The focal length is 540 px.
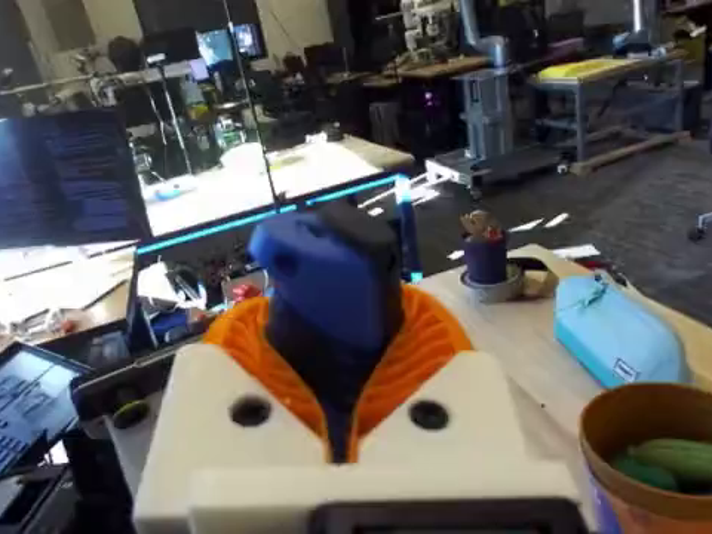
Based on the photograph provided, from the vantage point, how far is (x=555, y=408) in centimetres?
67.4

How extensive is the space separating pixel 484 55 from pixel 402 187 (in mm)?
2928

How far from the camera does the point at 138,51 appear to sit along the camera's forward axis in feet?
18.650

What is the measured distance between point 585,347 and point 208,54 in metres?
6.033

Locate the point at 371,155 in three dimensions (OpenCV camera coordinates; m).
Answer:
(0.078, -0.579, 2.809)

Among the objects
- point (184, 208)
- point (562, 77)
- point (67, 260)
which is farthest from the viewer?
point (562, 77)

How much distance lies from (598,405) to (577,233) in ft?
10.602

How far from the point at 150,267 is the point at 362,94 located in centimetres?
461.2

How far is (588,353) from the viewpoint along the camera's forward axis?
719 mm

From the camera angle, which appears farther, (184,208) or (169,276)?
(169,276)

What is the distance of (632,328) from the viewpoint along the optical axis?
2.157 ft

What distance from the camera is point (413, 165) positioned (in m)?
2.660

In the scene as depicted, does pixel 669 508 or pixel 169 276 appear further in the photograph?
pixel 169 276

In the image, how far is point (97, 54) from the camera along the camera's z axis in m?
5.472

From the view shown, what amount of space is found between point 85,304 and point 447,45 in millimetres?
5248

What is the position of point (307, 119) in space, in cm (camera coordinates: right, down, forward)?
(-61.7, -188.3, 687.3)

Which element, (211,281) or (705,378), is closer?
(705,378)

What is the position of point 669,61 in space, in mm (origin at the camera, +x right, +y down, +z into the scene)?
(2685, -1769, 4815)

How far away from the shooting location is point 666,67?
16.432ft

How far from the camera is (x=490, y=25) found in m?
4.841

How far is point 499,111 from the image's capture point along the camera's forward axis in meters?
4.832

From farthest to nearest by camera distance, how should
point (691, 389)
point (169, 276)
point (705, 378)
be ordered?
point (169, 276) → point (705, 378) → point (691, 389)

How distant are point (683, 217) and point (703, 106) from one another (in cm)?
241.8
